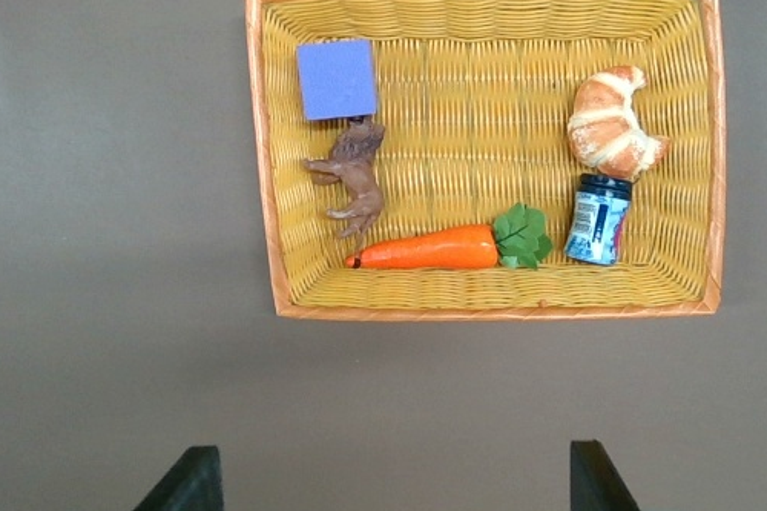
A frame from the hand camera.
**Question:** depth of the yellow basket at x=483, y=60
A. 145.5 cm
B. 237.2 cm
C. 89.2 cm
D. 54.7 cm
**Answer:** D

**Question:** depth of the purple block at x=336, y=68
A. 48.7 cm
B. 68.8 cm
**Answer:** A

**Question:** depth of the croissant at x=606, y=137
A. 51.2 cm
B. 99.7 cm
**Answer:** A

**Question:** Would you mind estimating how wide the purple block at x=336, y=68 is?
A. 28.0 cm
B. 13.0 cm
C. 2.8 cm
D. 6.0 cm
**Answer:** D

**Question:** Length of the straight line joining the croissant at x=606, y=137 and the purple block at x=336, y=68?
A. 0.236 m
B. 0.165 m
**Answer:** A

